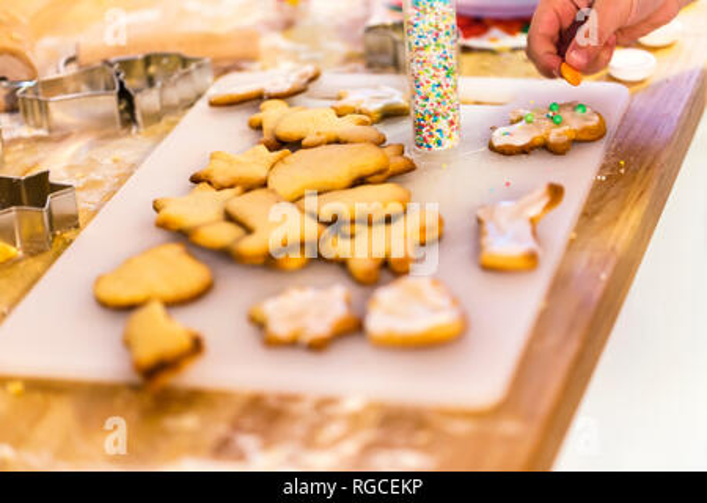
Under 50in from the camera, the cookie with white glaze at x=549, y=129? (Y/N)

Y

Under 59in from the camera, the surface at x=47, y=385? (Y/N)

Y

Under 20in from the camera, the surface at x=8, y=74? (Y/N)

N

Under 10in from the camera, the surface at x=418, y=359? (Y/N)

N

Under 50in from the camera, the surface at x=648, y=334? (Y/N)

Y

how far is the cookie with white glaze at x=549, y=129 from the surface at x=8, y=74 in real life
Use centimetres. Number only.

36.3

